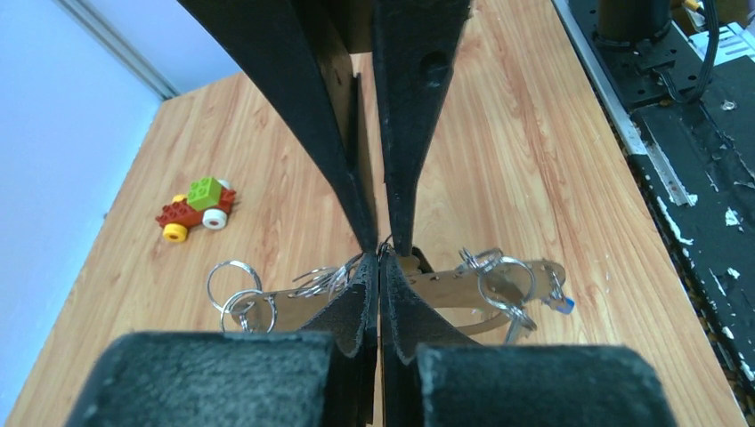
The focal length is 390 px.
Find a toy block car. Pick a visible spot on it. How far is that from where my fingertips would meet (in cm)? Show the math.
Where the fingertips would meet: at (380, 262), depth ≈ 14.9 cm
Toy block car: at (203, 206), depth ≈ 47.0 cm
Ahead = object depth - fingertip depth = 47.0 - 14.9 = 32.1 cm
Right of the fingertips ≈ -22.1 cm
Down from the fingertips ≈ -3.0 cm
Total distance = √(ahead² + right² + down²) = √(32.1² + (-22.1)² + (-3.0)²) = 39.1 cm
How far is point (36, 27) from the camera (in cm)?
59.7
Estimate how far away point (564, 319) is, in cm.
28.4
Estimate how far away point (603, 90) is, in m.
0.38
